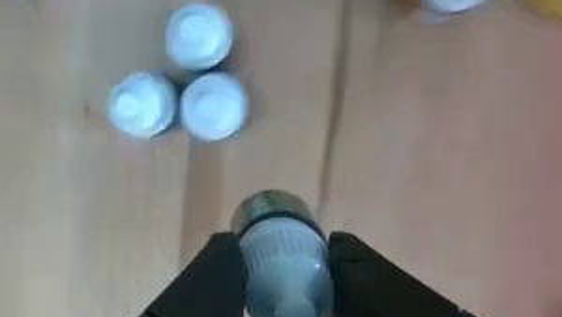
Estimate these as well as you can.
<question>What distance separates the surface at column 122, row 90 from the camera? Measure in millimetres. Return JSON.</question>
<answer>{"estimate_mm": 153}</answer>
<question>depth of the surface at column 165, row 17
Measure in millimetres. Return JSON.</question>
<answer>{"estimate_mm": 195}</answer>
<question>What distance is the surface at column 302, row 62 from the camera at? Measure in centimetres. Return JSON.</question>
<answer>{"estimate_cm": 19.7}</answer>
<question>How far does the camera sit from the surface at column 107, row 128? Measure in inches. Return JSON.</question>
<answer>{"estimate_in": 7.7}</answer>
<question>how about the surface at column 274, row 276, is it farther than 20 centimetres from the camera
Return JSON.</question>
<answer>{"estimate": false}</answer>
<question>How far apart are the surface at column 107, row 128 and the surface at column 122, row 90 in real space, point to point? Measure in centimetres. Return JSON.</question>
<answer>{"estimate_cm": 4.8}</answer>
